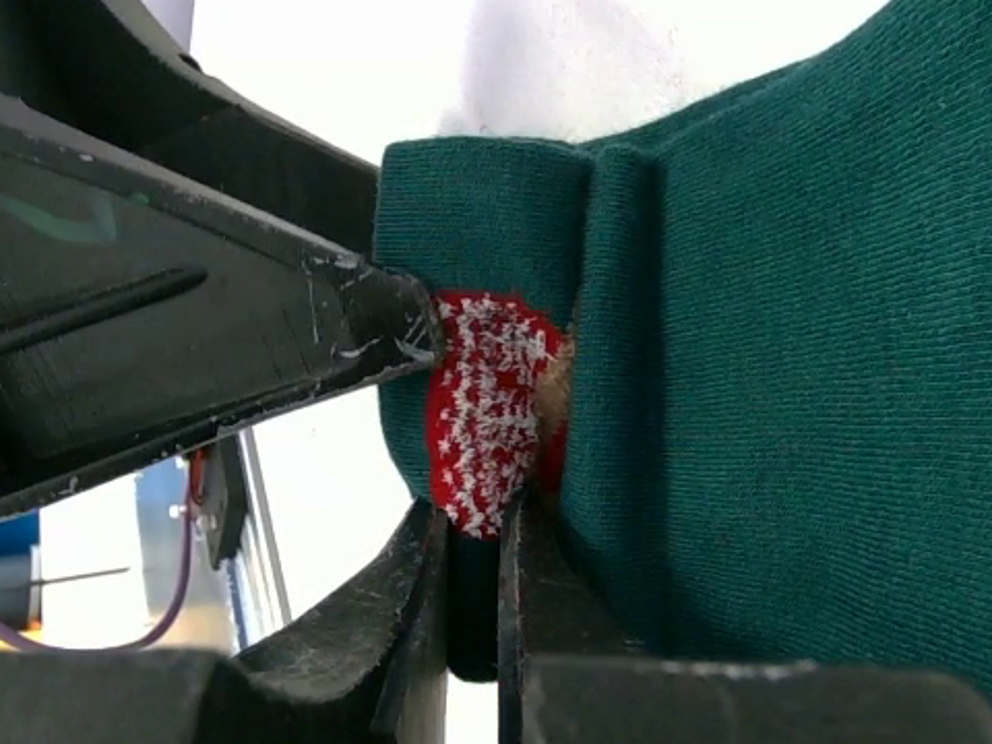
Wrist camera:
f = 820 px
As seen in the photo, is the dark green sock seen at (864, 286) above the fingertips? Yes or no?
Yes
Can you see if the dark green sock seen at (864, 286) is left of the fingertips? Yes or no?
No
